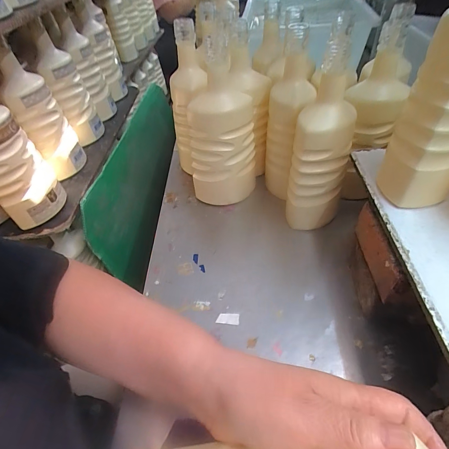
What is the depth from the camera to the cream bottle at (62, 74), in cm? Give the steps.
Edges: (29, 23), (98, 139)
Real size across the line of sight ≈ 27.0 cm
Size in pixels = sqrt((98 - 29)^2 + (139 - 23)^2) = 135 px
Focal length ≈ 310 px
Distance = focal length * real size / size in pixels = 310 * 27.0 / 135 = 62.0 cm
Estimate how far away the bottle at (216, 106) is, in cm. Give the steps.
Edges: (216, 29), (224, 205)
Real size across the line of sight ≈ 27.4 cm
Size in pixels = sqrt((224 - 216)^2 + (205 - 29)^2) = 176 px
Distance = focal length * real size / size in pixels = 310 * 27.4 / 176 = 48.3 cm
